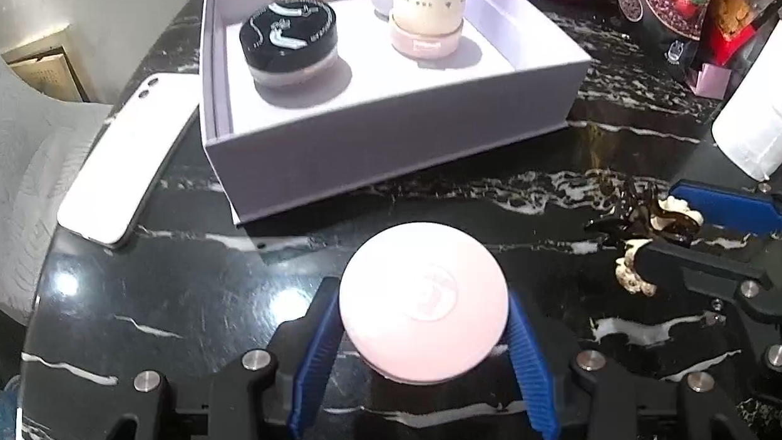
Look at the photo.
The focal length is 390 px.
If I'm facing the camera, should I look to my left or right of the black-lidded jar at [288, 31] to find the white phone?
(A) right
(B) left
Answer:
A
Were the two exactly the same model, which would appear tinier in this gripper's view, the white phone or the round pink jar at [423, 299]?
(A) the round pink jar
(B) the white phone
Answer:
B
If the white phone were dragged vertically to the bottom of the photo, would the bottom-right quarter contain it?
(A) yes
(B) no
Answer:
B
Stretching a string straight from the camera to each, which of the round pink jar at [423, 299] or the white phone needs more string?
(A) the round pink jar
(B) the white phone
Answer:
B
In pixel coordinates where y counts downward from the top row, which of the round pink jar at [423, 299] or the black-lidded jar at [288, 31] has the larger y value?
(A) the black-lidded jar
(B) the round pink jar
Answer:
B
